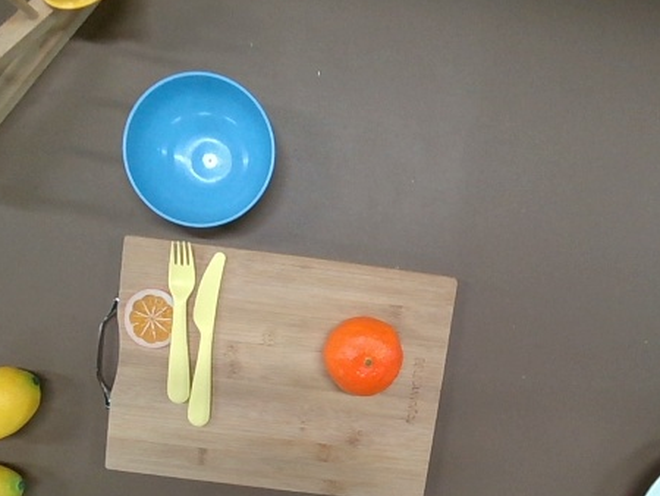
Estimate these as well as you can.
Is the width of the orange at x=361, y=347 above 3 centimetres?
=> Yep
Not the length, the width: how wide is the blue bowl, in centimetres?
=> Approx. 13.5 centimetres
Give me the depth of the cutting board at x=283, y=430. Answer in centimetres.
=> Approx. 58.1 centimetres
